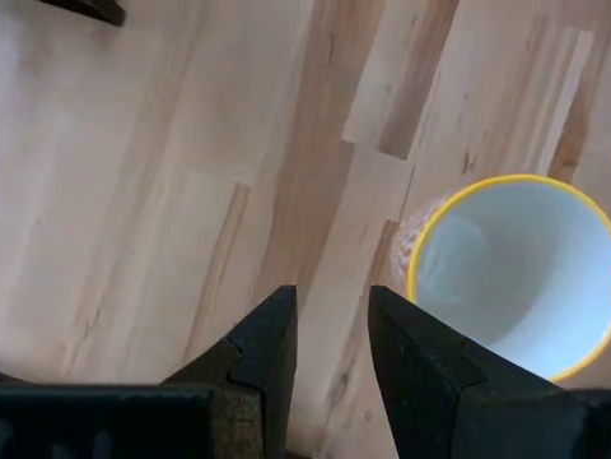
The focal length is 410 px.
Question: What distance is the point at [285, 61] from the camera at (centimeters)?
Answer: 26.6 cm.

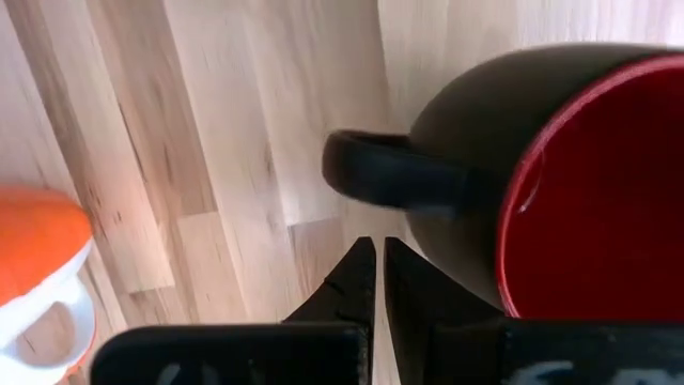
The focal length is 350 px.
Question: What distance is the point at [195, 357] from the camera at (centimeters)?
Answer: 3.5 cm.

